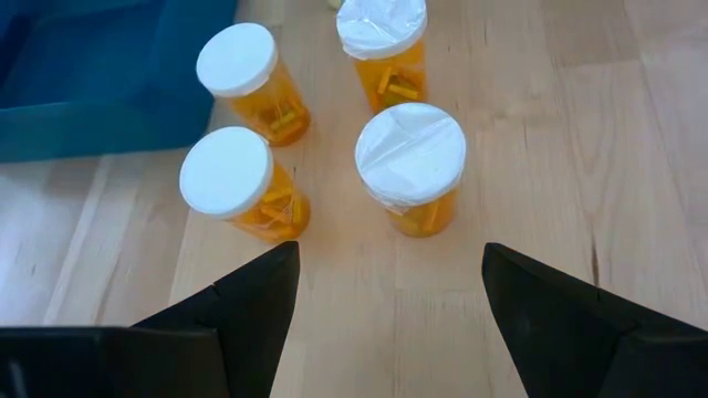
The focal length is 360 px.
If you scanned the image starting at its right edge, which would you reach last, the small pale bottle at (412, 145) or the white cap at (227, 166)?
The white cap.
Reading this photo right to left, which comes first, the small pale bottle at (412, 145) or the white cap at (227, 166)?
The small pale bottle.
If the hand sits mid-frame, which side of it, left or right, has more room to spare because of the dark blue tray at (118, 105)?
Right.
